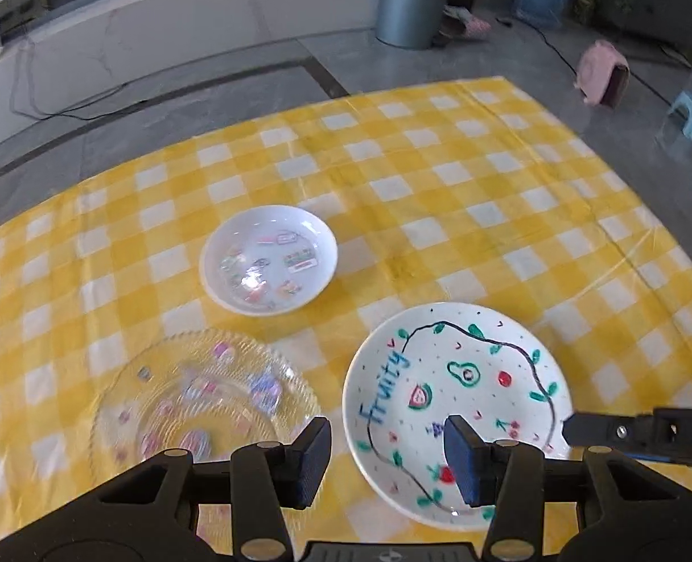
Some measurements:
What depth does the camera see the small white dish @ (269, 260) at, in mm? That's 306 millimetres.
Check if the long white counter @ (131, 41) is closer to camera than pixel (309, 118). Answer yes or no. no
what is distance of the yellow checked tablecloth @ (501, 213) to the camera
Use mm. About 349 millimetres from the camera.
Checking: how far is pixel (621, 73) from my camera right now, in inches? Around 45.3 inches.
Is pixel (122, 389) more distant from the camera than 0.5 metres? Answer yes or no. no
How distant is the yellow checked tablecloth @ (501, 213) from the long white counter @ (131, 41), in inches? 55.1 inches
